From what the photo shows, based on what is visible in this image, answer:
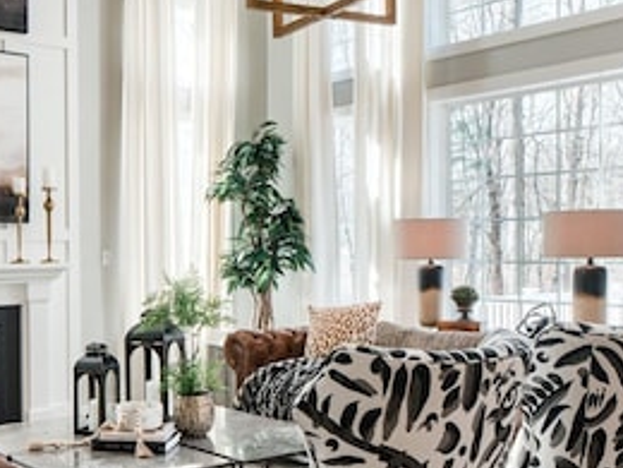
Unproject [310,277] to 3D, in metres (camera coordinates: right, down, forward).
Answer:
(-0.03, 0.35, 7.50)

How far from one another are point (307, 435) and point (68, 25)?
16.9ft

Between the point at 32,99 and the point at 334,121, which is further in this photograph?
the point at 334,121

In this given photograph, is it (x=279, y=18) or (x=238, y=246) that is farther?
(x=238, y=246)

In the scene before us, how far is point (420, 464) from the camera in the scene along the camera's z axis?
207cm

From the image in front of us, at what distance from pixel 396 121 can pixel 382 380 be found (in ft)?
15.7

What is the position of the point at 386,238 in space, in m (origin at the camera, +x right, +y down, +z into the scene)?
(0.52, 0.04, 6.76)

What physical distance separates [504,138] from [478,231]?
64cm

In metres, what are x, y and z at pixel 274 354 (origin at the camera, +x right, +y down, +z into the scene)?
(-0.24, 0.75, 5.82)

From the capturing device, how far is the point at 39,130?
6303mm

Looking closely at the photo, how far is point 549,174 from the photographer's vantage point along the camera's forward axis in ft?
19.9

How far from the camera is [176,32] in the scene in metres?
7.22

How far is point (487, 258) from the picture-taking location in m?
6.40

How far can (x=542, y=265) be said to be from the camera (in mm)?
6139

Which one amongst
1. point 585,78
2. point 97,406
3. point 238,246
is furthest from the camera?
point 238,246

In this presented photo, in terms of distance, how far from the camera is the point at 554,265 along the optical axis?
610cm

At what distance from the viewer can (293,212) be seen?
710cm

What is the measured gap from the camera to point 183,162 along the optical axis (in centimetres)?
724

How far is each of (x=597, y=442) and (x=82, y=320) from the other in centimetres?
466

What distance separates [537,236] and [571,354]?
353 centimetres

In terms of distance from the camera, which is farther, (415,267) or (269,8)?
(415,267)

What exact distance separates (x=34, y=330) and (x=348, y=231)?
2.57 metres

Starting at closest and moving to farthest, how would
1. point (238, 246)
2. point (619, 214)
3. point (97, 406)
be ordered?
point (97, 406)
point (619, 214)
point (238, 246)
